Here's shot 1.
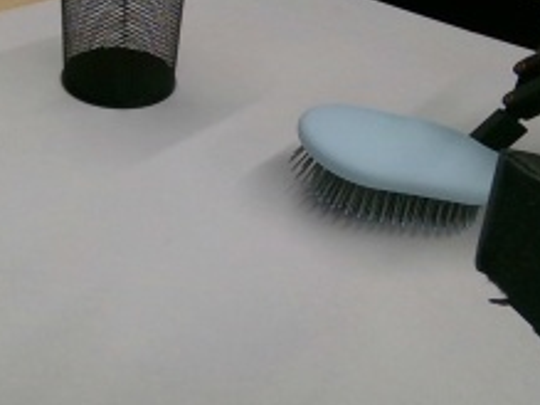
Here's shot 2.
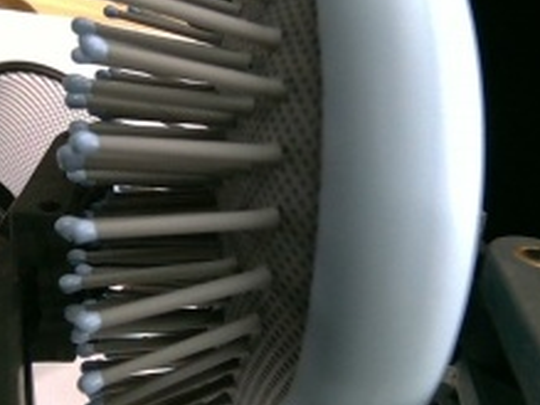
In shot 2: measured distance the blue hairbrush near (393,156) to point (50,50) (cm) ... 37.6
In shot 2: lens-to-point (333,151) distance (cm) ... 6.4
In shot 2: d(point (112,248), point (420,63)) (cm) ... 5.3
